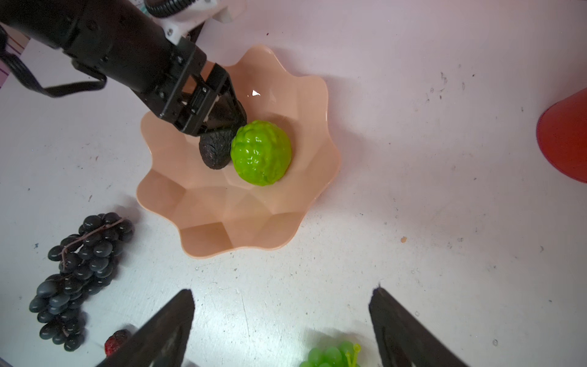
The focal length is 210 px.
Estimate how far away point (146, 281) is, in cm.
28.9
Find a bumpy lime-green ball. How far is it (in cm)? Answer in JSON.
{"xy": [260, 152], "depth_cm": 22.8}
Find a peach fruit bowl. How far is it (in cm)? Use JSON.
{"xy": [222, 228], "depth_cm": 25.4}
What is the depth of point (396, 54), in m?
0.313
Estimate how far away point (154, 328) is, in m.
0.069
